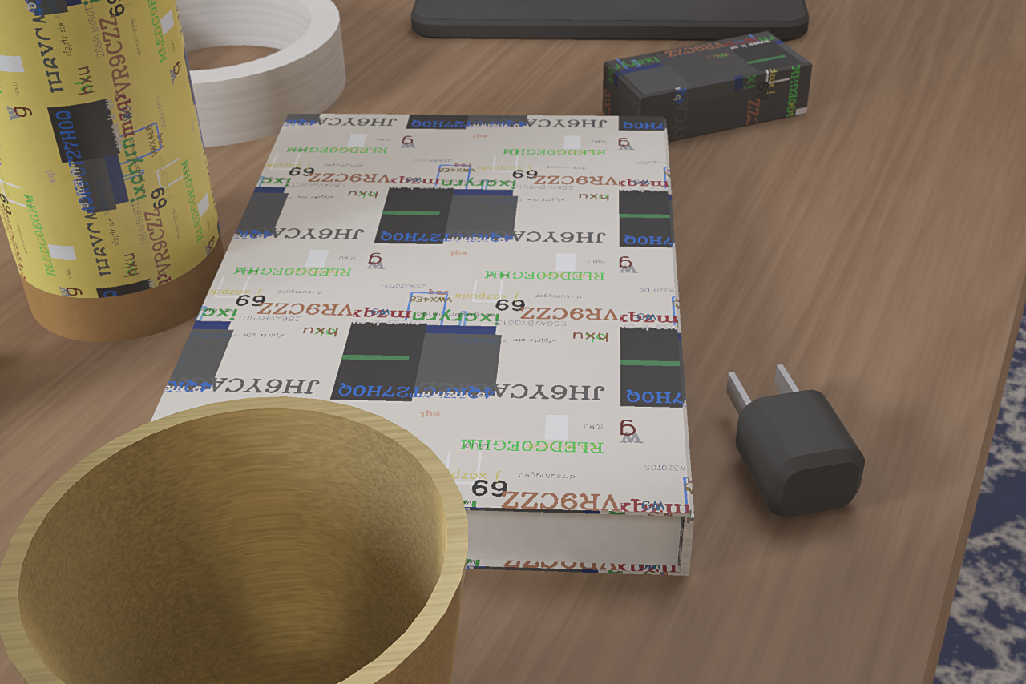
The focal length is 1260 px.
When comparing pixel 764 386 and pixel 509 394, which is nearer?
pixel 509 394

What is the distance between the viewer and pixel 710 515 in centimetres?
29.1

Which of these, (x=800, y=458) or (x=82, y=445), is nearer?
(x=800, y=458)

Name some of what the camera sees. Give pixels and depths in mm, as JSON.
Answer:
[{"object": "book", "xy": [476, 319], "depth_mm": 322}, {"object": "box", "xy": [710, 85], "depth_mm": 427}]

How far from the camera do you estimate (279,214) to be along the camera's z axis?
1.200 ft

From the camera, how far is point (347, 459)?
0.209 meters

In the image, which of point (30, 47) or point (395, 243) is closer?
point (30, 47)

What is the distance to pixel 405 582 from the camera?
8.32 inches

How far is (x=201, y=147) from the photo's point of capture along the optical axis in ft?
1.139

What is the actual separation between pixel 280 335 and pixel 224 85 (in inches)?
5.67

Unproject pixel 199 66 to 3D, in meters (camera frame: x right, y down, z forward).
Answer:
(-0.123, -0.108, 0.494)

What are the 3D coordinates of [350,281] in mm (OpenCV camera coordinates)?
(-43, -16, 337)

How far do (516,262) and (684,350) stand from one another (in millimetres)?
51

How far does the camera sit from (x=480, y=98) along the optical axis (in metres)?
0.465

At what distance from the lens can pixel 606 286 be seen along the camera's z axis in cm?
33.3

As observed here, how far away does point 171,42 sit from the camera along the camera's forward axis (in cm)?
32.2

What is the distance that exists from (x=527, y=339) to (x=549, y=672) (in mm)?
89

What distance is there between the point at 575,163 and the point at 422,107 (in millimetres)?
96
